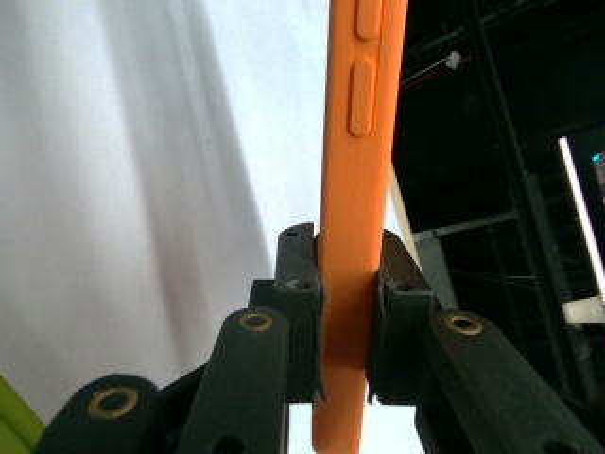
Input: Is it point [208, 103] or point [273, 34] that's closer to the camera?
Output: point [208, 103]
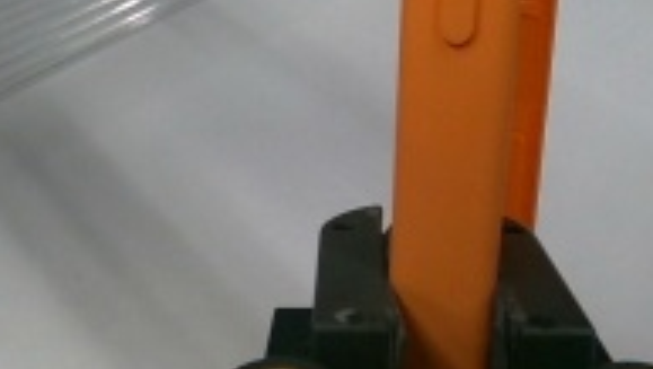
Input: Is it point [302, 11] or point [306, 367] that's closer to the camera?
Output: point [306, 367]
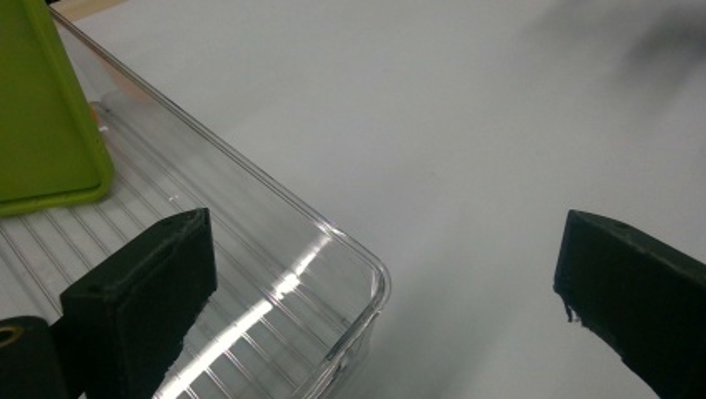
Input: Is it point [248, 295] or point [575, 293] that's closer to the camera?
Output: point [575, 293]
